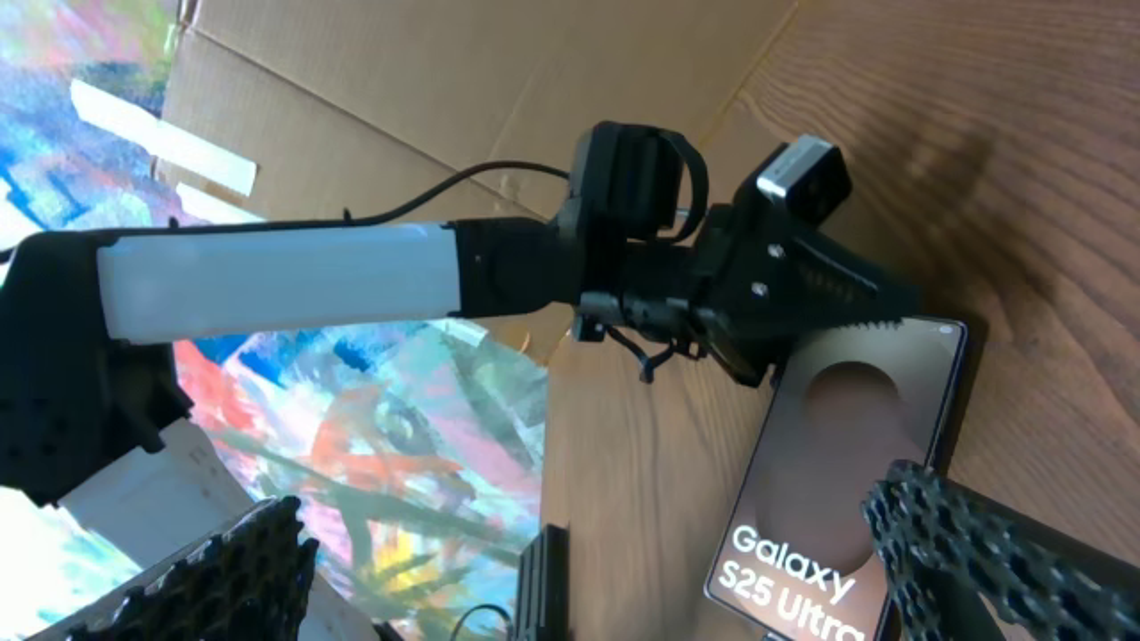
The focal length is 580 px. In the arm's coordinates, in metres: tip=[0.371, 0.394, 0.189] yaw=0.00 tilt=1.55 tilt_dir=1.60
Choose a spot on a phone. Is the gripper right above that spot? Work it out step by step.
Phone: pixel (868, 381)
Spot straight below the gripper: below the picture
Error right in the picture ≈ 0.013 m
Error up in the picture ≈ 0.172 m
Picture right, in the arm's axes = (cos(yaw), sin(yaw)) = (cos(0.00), sin(0.00)) = (1.000, 0.000)
Picture up, in the arm's axes = (-sin(yaw), cos(yaw)) = (0.000, 1.000)
Move = error right × picture right + error up × picture up = 0.013 × (1.000, 0.000) + 0.172 × (0.000, 1.000) = (0.013, 0.172) m
New position = tip + move = (0.371, 0.394) + (0.013, 0.172) = (0.384, 0.566) m
Distance to move = √(0.013² + 0.172²) = 0.172 m
Lined up (within 0.02 m)? 0.172 ≥ 0.02, so no
